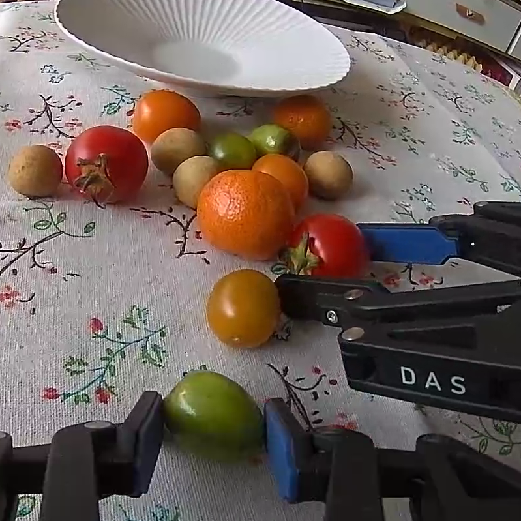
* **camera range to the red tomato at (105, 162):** 0.201 m.
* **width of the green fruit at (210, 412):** 0.033 m.
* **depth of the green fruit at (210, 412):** 0.142 m.
